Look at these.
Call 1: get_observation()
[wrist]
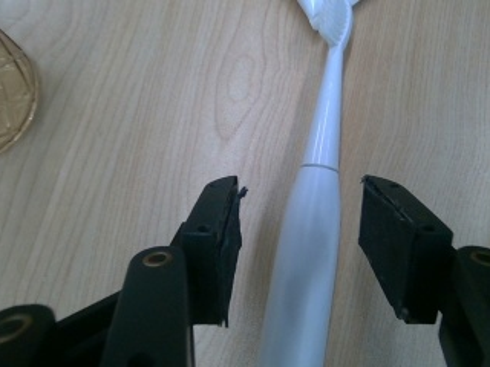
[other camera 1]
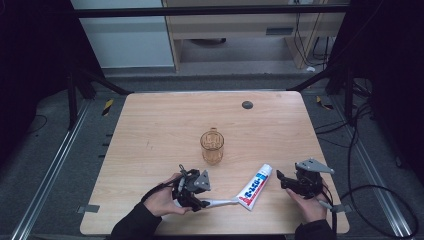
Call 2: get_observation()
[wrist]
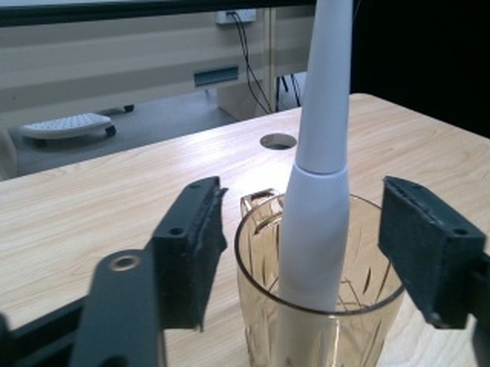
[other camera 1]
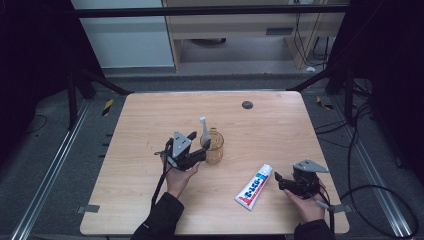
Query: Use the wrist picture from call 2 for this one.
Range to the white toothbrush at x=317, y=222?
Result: 127 millimetres
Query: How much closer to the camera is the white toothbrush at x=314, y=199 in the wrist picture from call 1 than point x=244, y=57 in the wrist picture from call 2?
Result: 1334 millimetres
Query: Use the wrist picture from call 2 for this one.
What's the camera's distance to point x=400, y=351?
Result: 201 millimetres
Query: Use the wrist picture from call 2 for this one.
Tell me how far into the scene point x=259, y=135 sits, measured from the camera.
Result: 463 millimetres
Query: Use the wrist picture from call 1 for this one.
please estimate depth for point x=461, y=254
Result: 65 millimetres
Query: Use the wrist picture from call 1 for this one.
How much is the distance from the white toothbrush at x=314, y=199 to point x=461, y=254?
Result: 64 millimetres
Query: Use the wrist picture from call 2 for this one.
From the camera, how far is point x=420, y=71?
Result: 1155 millimetres
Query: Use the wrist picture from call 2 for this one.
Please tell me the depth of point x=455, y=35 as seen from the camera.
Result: 1009 millimetres
